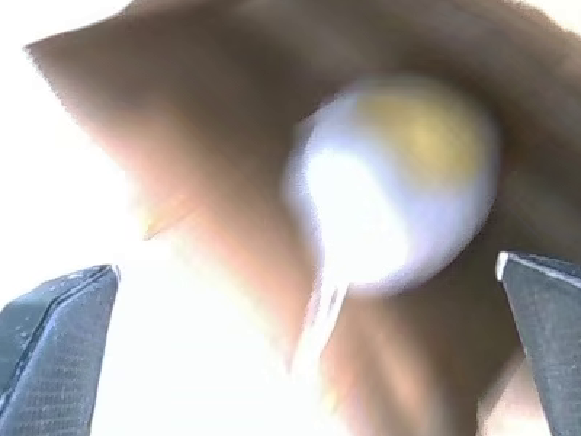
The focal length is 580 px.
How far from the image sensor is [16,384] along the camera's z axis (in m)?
0.062

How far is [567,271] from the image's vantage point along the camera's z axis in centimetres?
8.7

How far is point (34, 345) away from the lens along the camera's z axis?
6.7cm

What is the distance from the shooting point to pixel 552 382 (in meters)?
0.089

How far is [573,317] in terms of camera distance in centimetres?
8.3

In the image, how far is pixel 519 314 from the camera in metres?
0.101

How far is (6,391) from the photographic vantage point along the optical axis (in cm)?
6.1

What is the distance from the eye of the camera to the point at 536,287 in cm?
9.3

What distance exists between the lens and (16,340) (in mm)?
67

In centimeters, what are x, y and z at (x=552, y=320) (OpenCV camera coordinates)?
(3.9, 1.5, 8.8)
